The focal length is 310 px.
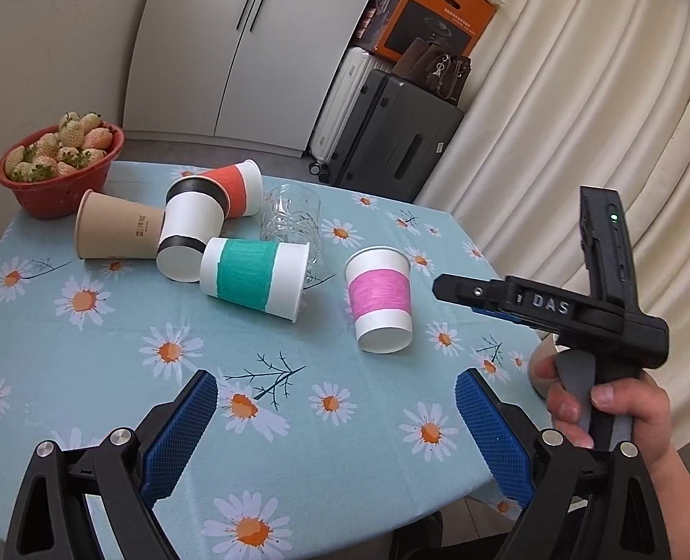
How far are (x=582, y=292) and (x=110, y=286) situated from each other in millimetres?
1013

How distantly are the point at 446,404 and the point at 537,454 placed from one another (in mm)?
255

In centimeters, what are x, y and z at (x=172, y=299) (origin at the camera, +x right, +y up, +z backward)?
(-16.2, -1.7, -26.1)

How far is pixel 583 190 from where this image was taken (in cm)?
15.9

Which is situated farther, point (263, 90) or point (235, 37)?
point (263, 90)

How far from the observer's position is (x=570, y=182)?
30.84 inches

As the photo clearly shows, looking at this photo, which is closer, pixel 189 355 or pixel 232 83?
pixel 189 355

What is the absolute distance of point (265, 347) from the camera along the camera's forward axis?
0.880 feet

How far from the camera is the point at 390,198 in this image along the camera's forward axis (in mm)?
1350

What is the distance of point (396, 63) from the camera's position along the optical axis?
3.654ft

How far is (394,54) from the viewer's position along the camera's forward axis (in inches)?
42.22

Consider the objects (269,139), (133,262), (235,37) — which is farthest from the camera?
(269,139)

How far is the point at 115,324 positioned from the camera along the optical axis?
215mm

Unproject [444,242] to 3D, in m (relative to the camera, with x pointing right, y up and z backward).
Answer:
(0.189, 0.071, -0.566)

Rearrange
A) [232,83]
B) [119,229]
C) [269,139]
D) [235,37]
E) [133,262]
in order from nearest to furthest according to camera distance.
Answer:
[119,229] < [133,262] < [235,37] < [232,83] < [269,139]

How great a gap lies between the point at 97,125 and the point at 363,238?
0.43 m

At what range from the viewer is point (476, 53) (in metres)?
1.07

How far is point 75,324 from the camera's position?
0.19 meters

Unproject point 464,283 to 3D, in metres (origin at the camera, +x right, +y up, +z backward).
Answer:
(0.080, -0.002, -0.196)

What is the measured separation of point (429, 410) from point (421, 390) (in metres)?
0.02

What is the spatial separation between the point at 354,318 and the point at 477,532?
2.476ft

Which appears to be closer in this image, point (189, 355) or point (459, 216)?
point (189, 355)

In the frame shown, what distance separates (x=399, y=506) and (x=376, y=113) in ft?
4.09
